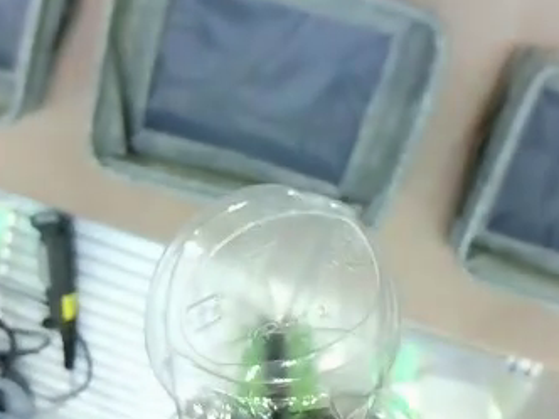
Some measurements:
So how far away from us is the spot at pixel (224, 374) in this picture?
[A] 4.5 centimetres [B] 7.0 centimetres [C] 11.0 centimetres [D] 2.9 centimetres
C
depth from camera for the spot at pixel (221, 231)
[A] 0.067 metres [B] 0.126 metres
B
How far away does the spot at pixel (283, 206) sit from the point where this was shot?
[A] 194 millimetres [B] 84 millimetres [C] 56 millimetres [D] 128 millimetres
D
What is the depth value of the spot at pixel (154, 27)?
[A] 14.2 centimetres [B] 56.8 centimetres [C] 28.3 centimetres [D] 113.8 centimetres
B
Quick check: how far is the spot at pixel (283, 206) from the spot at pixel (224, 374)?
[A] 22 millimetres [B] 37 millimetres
B
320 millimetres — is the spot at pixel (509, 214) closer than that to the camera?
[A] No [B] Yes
A
